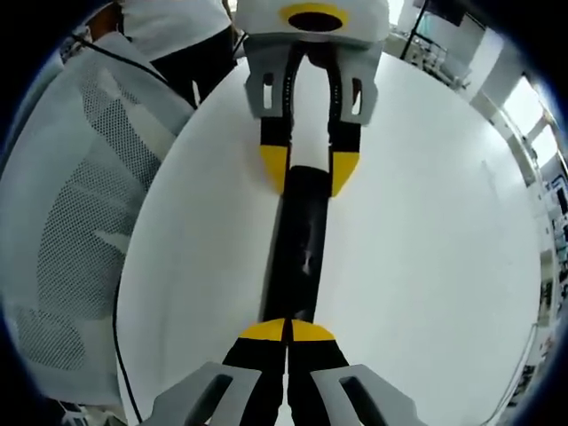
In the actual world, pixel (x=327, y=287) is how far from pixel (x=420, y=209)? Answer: 14.0 cm
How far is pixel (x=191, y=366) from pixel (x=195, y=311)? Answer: 5.8 cm
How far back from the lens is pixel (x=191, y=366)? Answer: 12.2 cm
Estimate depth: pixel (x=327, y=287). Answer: 15.0 cm
